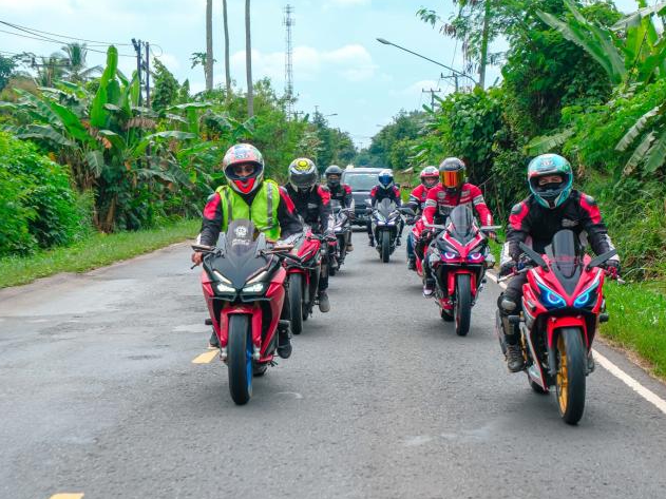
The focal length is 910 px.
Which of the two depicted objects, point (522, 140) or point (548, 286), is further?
point (522, 140)

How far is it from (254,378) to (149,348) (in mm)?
1780

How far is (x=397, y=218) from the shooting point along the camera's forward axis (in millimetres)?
18827

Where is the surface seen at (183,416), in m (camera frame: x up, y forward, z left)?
(-1.15, 6.29, 1.03)

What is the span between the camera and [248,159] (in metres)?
7.53

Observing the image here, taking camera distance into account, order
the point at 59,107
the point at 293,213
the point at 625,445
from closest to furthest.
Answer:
the point at 625,445, the point at 293,213, the point at 59,107

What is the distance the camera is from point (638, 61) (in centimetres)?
1739

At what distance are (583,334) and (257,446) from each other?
7.40ft

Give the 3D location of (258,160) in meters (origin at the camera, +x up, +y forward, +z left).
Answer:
(0.74, 7.59, 0.62)

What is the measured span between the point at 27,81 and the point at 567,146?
163 ft

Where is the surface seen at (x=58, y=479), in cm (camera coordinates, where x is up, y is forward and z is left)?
(-123, 488, 147)

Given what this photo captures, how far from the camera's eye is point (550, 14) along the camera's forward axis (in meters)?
21.6

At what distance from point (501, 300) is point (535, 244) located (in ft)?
2.31

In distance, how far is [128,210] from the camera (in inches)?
1088

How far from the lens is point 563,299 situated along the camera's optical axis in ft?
19.7

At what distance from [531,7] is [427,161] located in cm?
2018

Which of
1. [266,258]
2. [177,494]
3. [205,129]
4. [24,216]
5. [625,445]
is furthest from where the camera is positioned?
[205,129]

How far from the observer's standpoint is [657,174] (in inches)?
601

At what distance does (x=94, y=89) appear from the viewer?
34074mm

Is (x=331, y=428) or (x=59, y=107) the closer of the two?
(x=331, y=428)

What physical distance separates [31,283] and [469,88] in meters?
27.6

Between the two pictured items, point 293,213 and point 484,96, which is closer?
point 293,213

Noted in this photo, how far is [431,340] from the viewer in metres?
9.60
